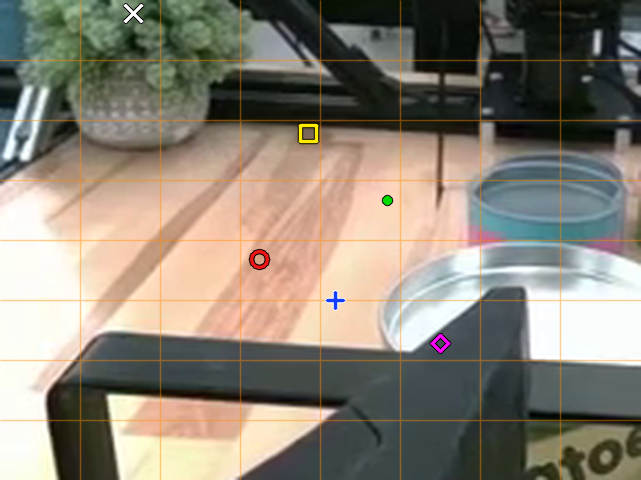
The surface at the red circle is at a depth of 57.4 cm.
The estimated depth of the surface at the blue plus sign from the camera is 52.2 cm.
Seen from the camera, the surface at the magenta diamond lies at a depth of 8.9 cm.
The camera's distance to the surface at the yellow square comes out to 80.2 cm.
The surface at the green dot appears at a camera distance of 65.6 cm.
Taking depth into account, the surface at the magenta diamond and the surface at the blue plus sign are 43.3 cm apart.
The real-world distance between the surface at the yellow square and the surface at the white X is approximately 16.9 cm.
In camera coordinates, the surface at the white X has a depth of 70.6 cm.
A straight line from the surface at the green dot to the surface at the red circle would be 11.9 cm long.
